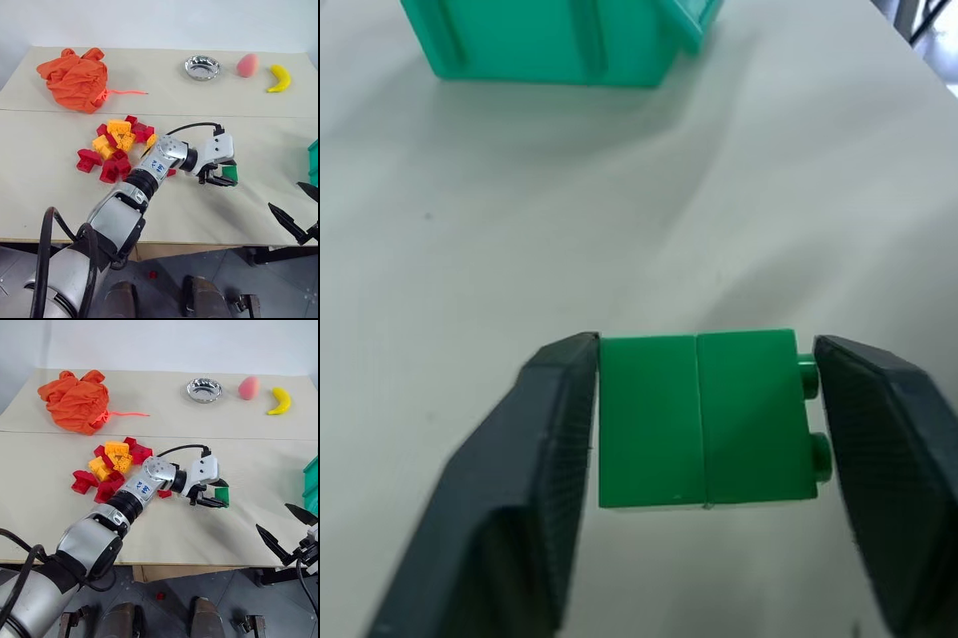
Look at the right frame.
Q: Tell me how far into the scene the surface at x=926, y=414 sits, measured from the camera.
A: Approximately 2.6 in.
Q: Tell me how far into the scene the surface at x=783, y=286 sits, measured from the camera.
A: Approximately 7.3 in.
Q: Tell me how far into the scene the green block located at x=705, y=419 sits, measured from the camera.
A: Approximately 3.7 in.
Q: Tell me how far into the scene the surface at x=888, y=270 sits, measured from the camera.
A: Approximately 7.2 in.
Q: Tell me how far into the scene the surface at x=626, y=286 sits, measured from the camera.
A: Approximately 7.8 in.
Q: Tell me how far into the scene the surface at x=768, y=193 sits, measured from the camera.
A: Approximately 8.7 in.
